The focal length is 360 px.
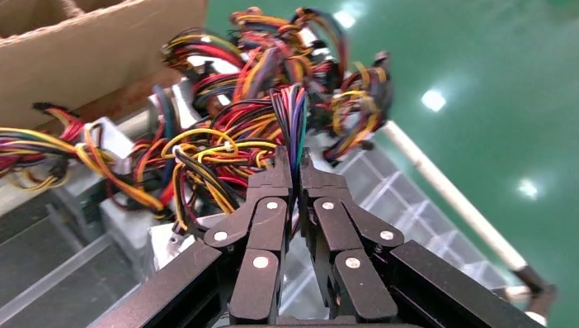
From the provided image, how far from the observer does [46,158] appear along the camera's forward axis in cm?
34.3

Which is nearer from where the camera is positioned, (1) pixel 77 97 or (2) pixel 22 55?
(2) pixel 22 55

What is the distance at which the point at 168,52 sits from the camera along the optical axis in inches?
18.86

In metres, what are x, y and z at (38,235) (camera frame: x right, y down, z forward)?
(-0.313, 0.090, 0.430)

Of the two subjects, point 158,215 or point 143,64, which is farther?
point 143,64

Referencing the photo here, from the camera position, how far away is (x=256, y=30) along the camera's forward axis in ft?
1.708

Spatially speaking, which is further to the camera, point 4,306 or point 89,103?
point 89,103

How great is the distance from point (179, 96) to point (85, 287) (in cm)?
26.0

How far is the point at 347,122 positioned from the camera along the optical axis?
507 millimetres

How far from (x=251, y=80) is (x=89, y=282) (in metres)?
0.315

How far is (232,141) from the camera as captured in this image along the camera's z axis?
1.142 feet

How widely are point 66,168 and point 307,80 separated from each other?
0.305m

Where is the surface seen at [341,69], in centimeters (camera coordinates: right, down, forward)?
(7.6, -13.7, 52.6)

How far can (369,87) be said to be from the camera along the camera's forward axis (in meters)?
0.492

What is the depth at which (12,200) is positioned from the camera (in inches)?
14.99

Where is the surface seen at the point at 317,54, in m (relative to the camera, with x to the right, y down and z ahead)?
(0.042, -0.164, 0.540)

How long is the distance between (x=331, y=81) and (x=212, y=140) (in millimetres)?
241

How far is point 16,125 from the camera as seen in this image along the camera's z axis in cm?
42.2

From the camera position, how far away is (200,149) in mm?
344

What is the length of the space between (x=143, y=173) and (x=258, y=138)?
0.398 ft

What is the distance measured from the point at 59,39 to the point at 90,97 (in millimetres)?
108
